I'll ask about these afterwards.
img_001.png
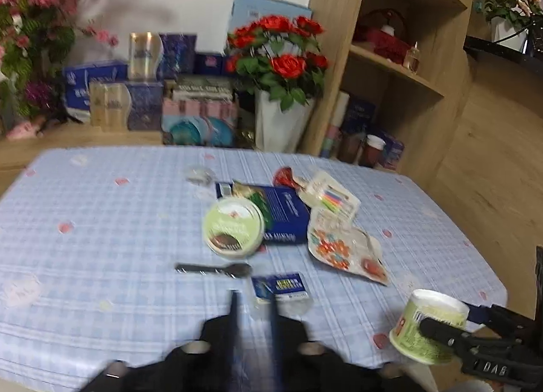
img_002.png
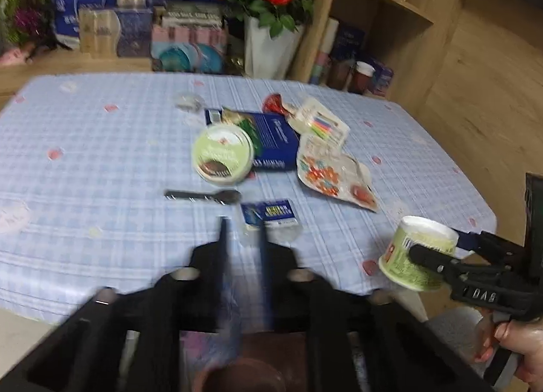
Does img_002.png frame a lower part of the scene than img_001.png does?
yes
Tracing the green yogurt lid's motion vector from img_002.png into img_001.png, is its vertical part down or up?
down
